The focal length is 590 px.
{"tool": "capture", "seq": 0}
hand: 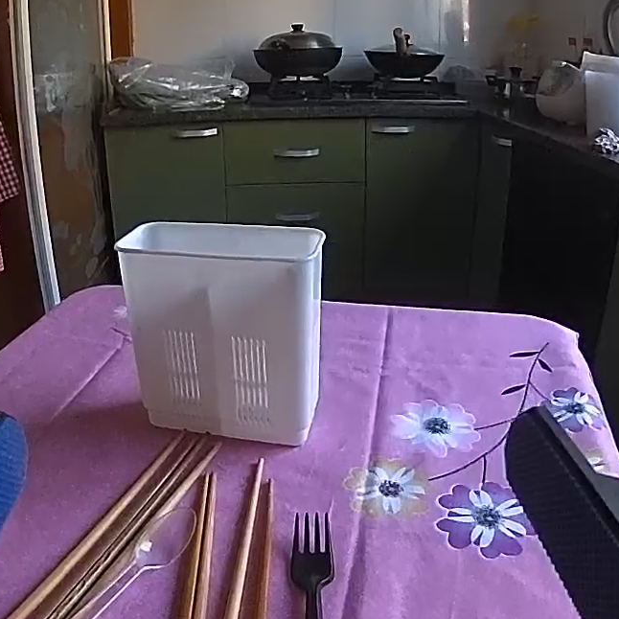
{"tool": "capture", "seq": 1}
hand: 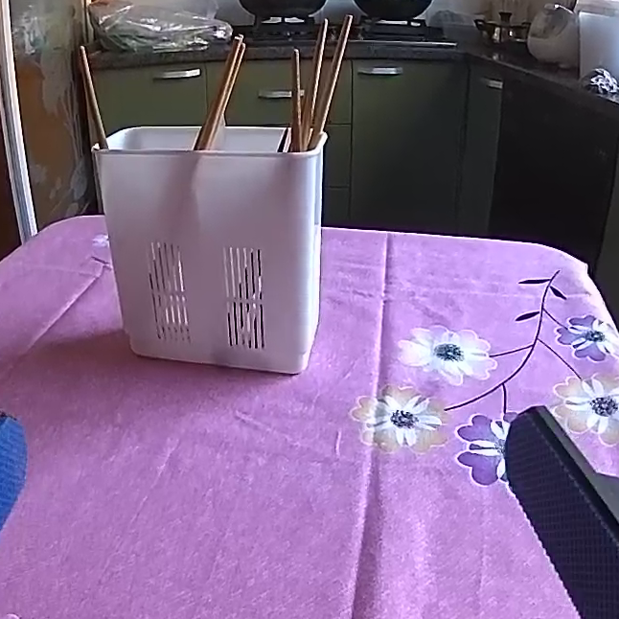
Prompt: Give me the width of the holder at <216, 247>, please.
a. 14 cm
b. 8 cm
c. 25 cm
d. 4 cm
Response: a.

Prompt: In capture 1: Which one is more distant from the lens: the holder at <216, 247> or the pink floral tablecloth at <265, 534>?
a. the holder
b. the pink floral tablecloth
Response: a.

